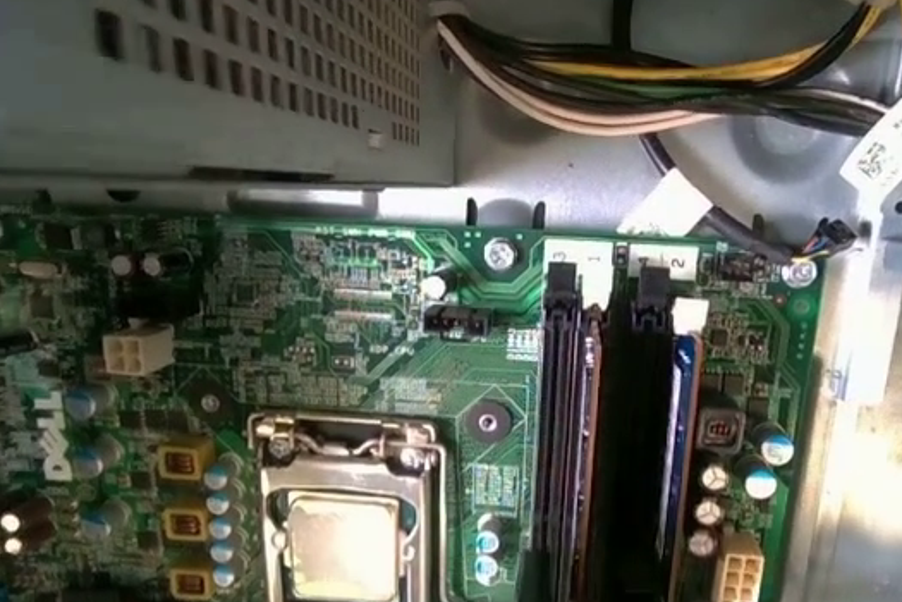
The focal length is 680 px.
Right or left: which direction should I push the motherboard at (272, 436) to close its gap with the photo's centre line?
right

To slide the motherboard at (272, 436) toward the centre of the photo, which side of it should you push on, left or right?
left

